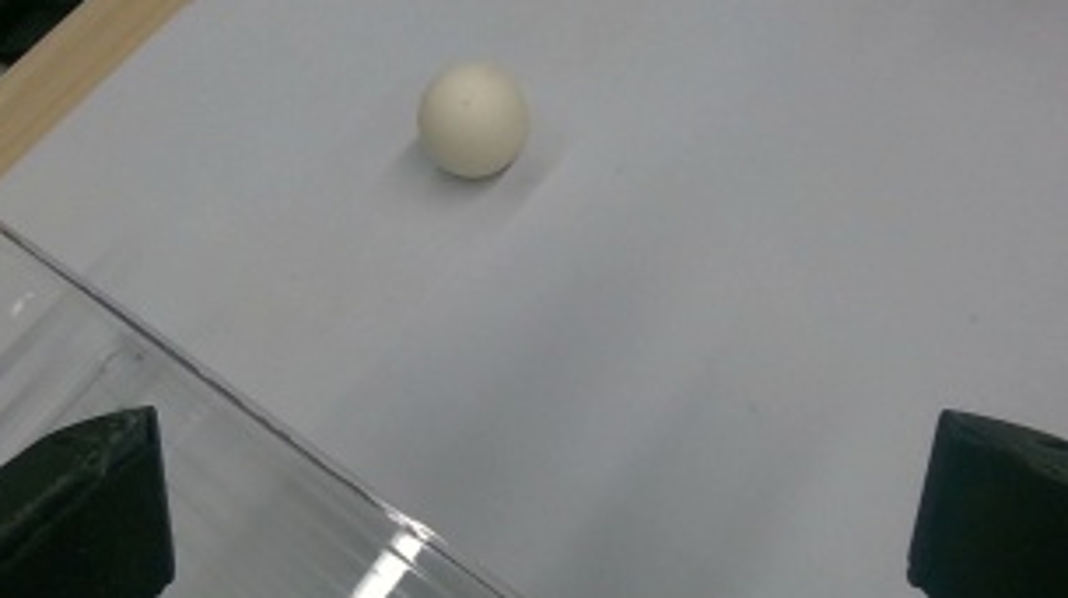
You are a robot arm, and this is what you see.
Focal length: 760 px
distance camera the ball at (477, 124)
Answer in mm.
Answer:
Looks like 266 mm.
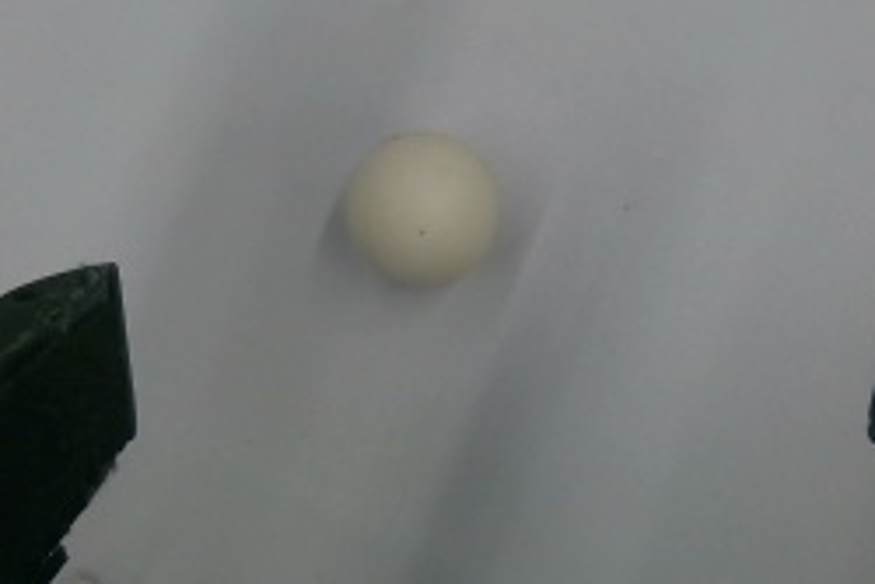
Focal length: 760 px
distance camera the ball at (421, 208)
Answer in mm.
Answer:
Looks like 186 mm.
